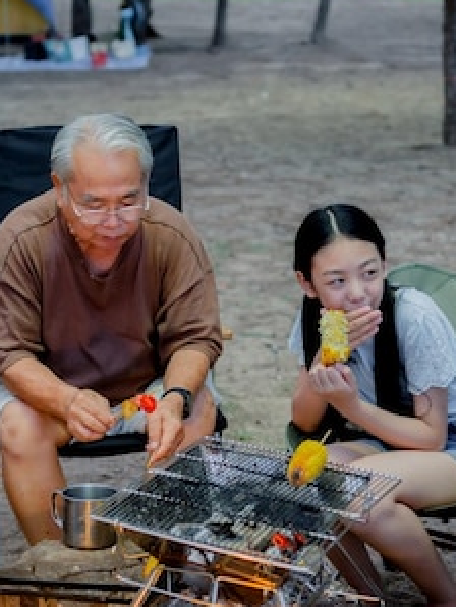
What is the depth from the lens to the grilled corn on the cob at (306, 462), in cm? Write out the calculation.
Opposite edges: (305, 439), (305, 485)
True size parallel to the image plane: about 9.9 cm
Apparent size = 485 - 439 = 46 px
Focal length: about 1290 px
Distance from the camera = focal length * true size / apparent size = 1290 * 9.9 / 46 = 277.6 cm
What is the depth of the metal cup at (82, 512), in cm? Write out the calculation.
Opposite edges: (83, 483), (83, 550)
True size parallel to the image plane: about 16.1 cm
Apparent size = 550 - 483 = 67 px
Distance from the camera = focal length * true size / apparent size = 1290 * 16.1 / 67 = 310.0 cm
